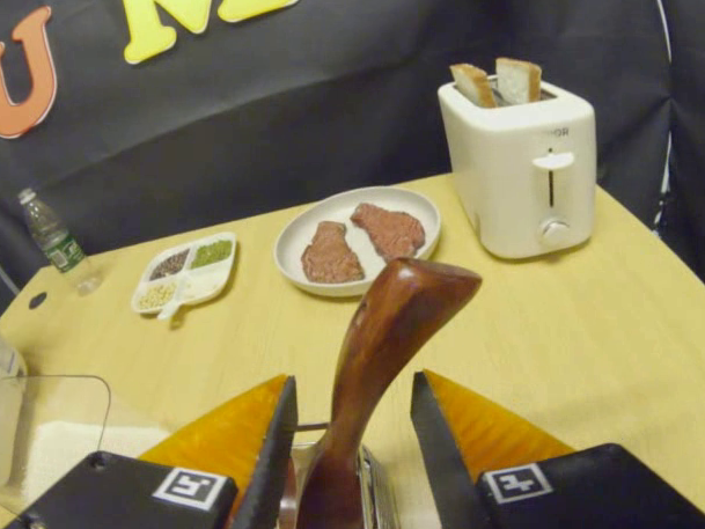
I want the one farther from the camera, the spot at pixel (500,67) or the spot at pixel (550,132).
the spot at pixel (500,67)
How far away does the spot at pixel (475,431) sit from the point where this was shot? No need to be exact.
about 0.10 m
Find the depth of the spot at pixel (335,292). No need to be exact.
about 0.37 m
How much distance separates the camera from the spot at pixel (415,88)? No need to be exact.
about 0.56 m
